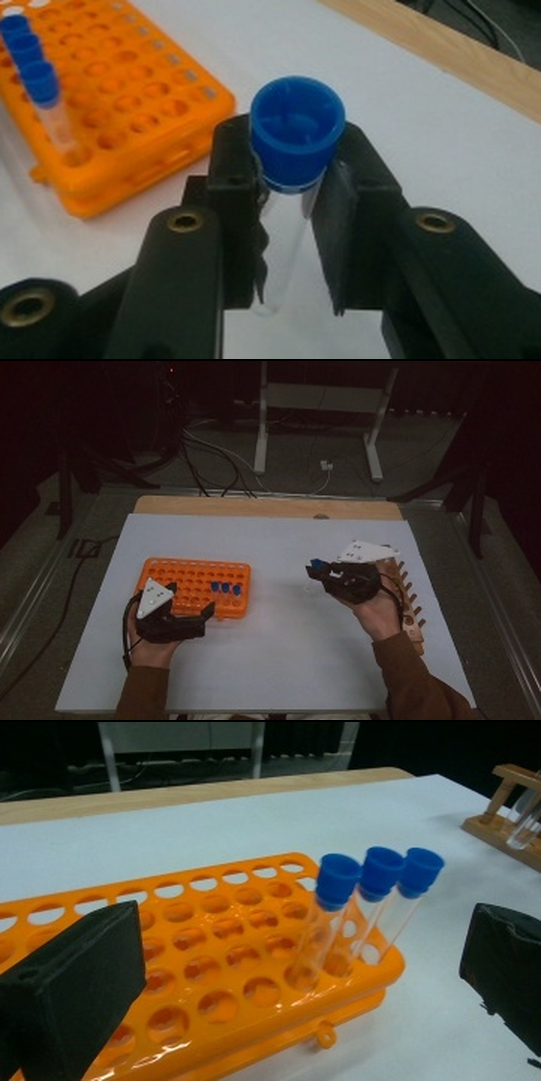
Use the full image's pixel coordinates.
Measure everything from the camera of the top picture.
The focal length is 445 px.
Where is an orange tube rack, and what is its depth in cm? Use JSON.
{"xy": [146, 90], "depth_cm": 30.2}
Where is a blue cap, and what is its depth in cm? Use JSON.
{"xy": [297, 131], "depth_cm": 8.8}
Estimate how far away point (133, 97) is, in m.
0.295
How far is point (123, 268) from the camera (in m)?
0.262
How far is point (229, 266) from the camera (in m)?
0.079
